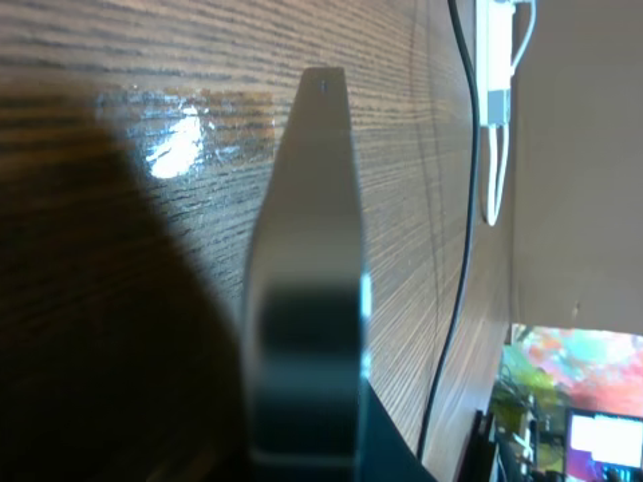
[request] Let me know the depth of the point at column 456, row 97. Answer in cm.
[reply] The depth is 32.5cm.
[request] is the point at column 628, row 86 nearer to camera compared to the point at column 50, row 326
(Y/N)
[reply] N
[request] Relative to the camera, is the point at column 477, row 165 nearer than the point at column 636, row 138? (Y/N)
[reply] Y
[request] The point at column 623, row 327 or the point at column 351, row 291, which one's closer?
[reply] The point at column 351, row 291 is closer to the camera.
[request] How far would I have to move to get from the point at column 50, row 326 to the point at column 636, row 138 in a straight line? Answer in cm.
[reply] Somewhere around 84.3cm.
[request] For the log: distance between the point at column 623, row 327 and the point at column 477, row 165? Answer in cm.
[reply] Around 57.7cm, point to point.
